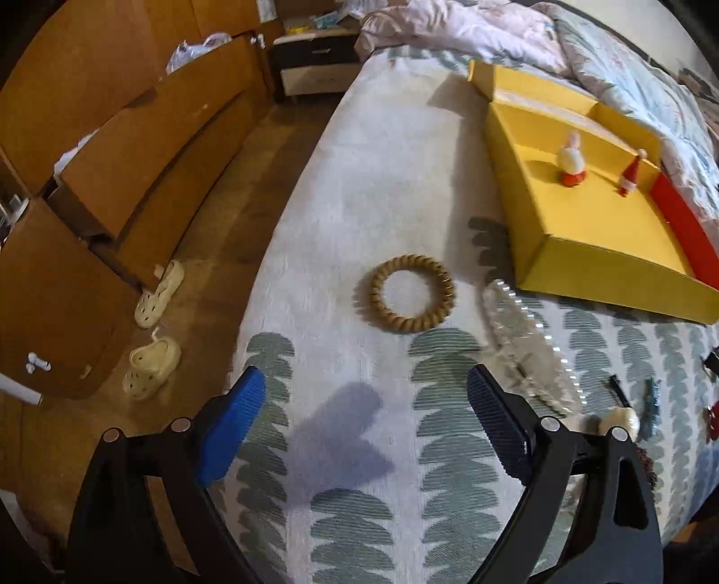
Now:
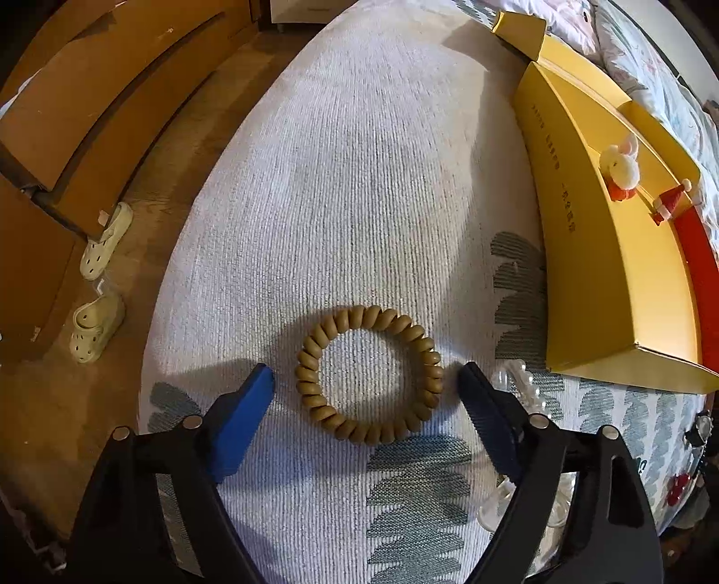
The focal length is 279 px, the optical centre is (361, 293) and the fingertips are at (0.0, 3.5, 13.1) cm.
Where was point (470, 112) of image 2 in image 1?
[449, 153]
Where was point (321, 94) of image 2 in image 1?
[348, 154]
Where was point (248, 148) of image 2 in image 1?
[309, 193]
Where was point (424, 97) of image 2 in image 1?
[417, 147]
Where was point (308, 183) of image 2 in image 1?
[352, 207]
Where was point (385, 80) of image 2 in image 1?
[389, 139]
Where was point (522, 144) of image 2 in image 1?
[488, 164]
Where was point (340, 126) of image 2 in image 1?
[366, 174]
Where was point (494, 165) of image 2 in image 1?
[466, 183]
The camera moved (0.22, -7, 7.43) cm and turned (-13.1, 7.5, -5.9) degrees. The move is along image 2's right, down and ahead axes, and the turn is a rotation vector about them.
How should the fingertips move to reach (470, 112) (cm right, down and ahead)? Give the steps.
Match in image 1: (449, 153)
Lens distortion: too large to triangulate
Depth: about 15.4 cm
Right of the camera: about 7.7 cm
Down from the camera: about -12.7 cm
Offset = (right, down, depth) - fingertips = (7.7, -12.7, 15.4) - (0.0, 3.5, 13.1) = (7.7, -16.2, 2.3) cm
Between the fingers? no
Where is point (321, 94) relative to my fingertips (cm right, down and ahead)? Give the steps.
Match in image 1: (348, 154)
Lens distortion: too large to triangulate
Depth: about 16.3 cm
Right of the camera: about -2.9 cm
Down from the camera: about -14.5 cm
Offset = (right, down, depth) - fingertips = (-2.9, -14.5, 16.3) - (0.0, 3.5, 13.1) = (-2.9, -18.0, 3.2) cm
Between the fingers? no
